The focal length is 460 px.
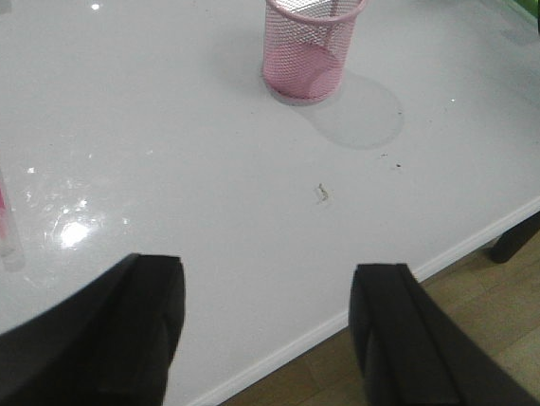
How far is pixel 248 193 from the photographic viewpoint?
393mm

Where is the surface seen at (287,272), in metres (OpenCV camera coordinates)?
(0.014, 0.053, 0.360)

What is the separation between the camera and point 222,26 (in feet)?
1.61

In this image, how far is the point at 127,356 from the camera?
0.08 m

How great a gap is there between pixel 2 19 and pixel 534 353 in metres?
1.19

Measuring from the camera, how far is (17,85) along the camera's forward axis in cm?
43.7

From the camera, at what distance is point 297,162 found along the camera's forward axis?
41.0cm

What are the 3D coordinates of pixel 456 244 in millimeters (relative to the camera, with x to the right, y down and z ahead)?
(151, 33, 379)

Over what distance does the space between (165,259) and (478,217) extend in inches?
13.54

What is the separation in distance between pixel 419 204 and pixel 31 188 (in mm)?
322

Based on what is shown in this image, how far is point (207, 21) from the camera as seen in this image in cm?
49.3

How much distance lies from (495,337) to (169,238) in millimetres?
979

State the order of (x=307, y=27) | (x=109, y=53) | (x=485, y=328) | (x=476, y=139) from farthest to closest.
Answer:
(x=485, y=328) > (x=109, y=53) > (x=476, y=139) > (x=307, y=27)

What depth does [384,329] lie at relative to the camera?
0.09 meters

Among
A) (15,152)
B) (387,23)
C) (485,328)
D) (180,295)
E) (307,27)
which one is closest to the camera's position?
(180,295)

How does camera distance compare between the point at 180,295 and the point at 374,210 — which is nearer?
the point at 180,295

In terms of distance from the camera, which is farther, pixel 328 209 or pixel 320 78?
pixel 320 78

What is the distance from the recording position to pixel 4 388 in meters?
0.07

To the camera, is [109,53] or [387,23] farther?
[387,23]

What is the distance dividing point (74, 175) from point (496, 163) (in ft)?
1.22

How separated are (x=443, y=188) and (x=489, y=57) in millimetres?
184

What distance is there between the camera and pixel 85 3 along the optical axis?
0.50 meters

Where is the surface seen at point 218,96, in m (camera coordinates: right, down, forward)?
(-0.050, -0.102, 0.443)
